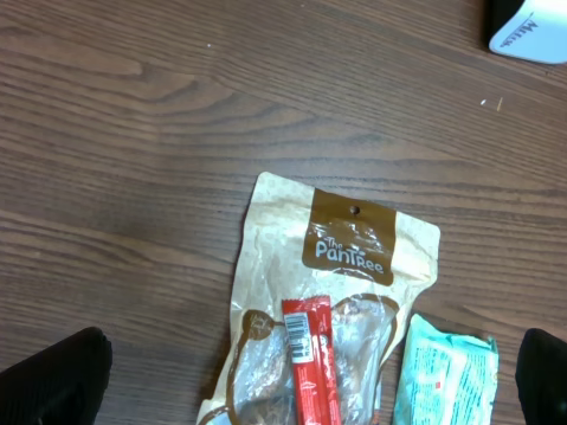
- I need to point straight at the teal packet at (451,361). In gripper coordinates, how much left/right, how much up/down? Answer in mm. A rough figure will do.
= 107 right, 153 down
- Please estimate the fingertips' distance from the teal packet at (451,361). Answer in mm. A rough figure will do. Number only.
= 232
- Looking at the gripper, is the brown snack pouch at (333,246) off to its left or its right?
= right
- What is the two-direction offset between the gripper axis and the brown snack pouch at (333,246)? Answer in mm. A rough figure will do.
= 17 right, 68 down
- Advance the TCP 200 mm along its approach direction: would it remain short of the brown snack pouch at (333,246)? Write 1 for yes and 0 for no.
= 0
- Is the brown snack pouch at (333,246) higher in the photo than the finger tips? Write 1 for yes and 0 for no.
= 1
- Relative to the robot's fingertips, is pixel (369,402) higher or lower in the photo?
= lower
